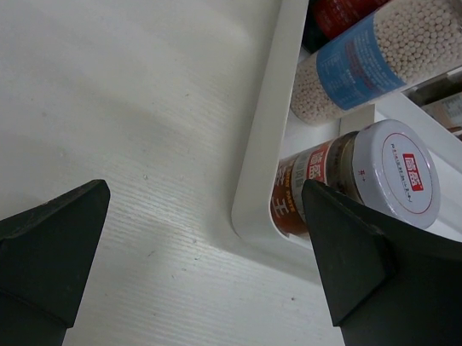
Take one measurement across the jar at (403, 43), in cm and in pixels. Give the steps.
Actual size: about 5.4 cm
Endpoints: (380, 9), (427, 78)
Apparent size = sqrt((427 - 380)^2 + (78 - 9)^2) = 83 px
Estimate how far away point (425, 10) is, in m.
0.187
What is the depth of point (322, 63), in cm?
25.0
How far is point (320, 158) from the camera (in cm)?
19.4
